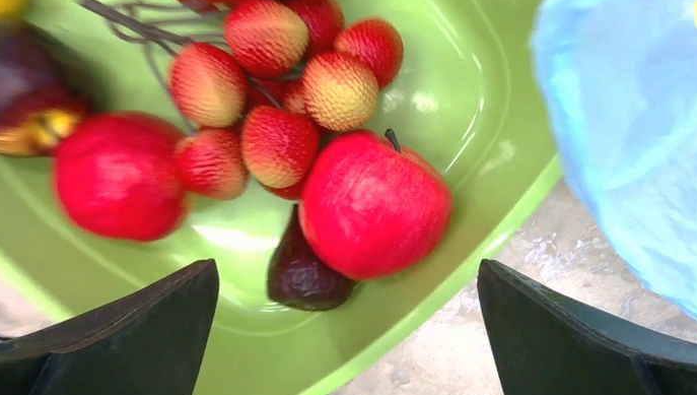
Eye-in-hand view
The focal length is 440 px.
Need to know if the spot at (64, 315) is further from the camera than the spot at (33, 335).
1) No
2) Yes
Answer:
2
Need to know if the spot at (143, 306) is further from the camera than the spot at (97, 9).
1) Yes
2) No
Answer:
2
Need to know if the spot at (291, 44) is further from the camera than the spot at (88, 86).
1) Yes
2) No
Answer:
2
